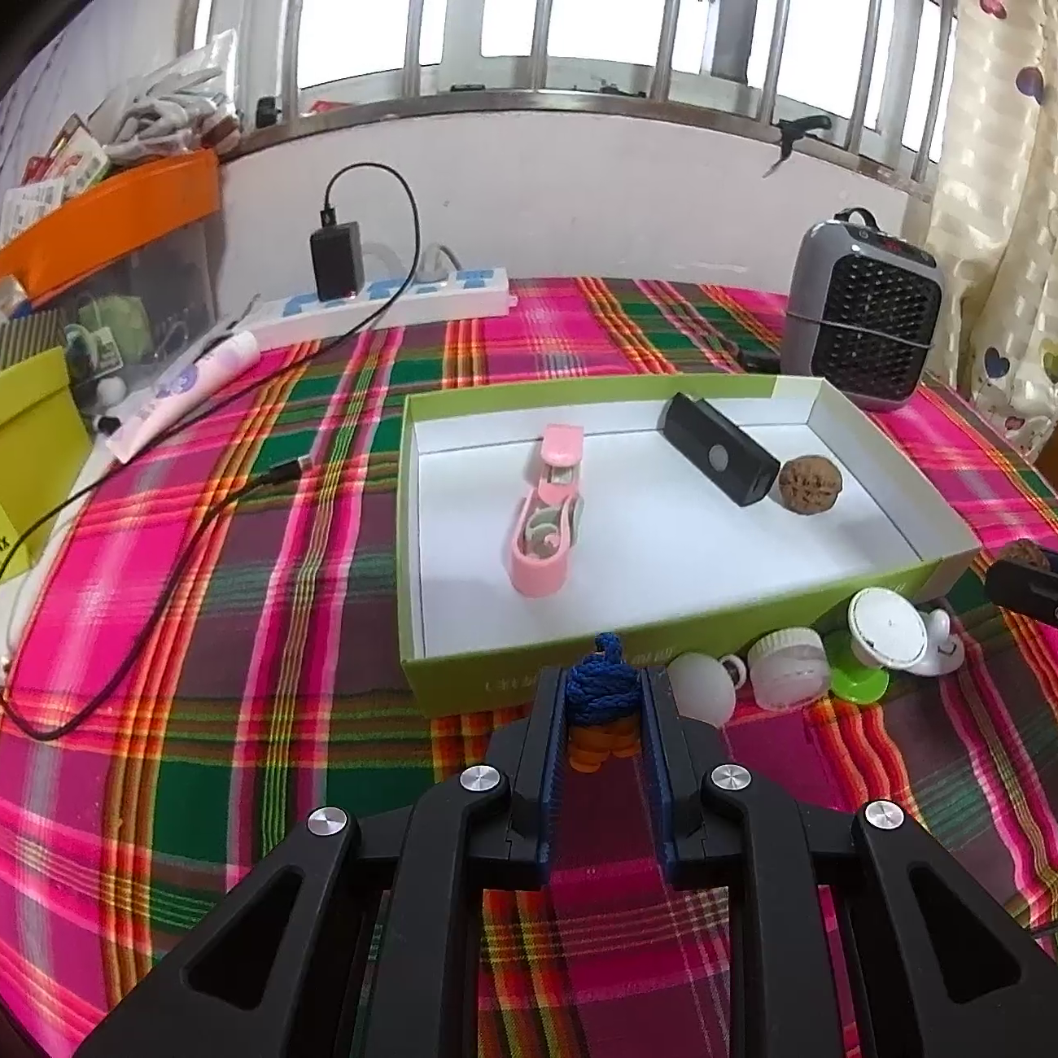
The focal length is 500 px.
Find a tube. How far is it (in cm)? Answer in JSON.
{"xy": [228, 358], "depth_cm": 28.2}
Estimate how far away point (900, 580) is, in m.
0.170
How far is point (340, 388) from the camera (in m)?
0.291
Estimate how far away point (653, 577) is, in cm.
19.9
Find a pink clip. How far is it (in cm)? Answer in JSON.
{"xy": [544, 538], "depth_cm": 18.6}
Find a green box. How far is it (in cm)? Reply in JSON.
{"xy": [486, 417], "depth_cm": 23.6}
